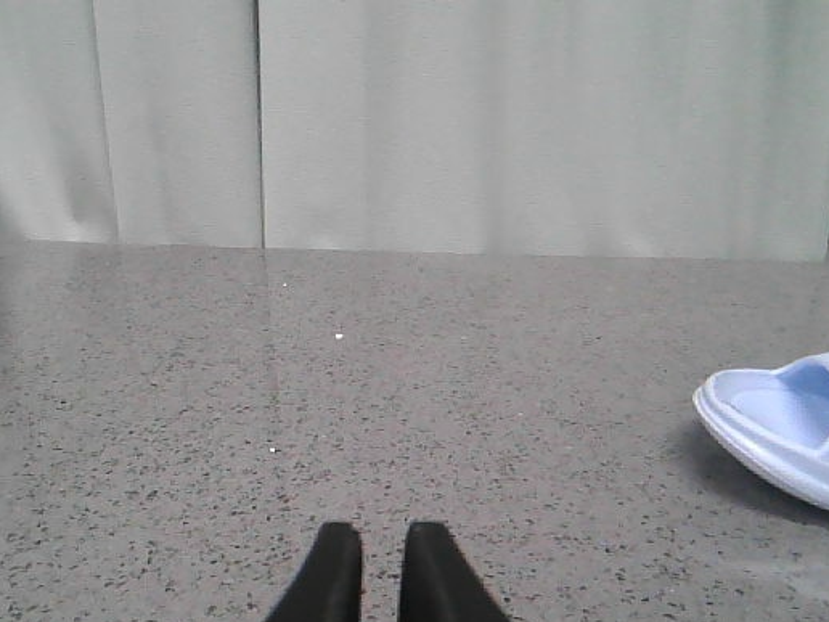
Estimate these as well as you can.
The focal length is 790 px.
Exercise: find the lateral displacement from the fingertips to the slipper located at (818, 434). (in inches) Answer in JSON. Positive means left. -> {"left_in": -6.3}
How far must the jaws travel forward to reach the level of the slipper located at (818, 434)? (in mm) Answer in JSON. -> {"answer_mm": 164}
